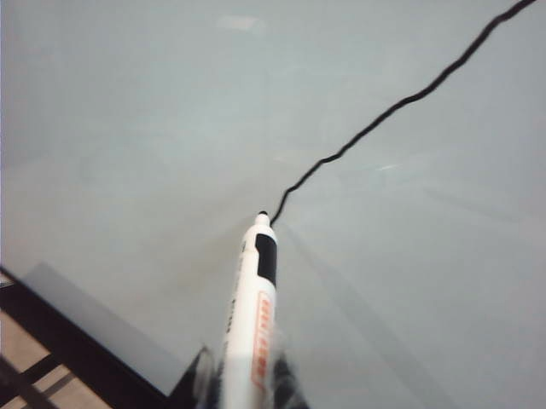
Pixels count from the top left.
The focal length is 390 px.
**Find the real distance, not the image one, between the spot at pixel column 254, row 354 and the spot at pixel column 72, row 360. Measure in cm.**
39.2 cm

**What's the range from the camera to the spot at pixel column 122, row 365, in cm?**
40.6 cm

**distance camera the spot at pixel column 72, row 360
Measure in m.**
0.405 m

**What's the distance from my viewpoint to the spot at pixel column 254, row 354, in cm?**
9.7 cm

